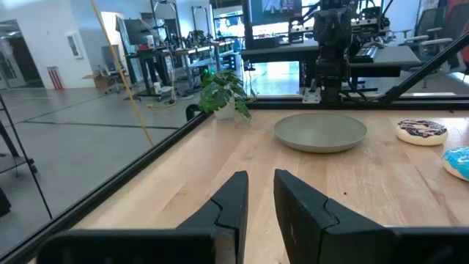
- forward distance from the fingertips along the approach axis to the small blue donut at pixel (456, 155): 23 centimeters
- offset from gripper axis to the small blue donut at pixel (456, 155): Right by 33 centimeters; down by 10 centimeters
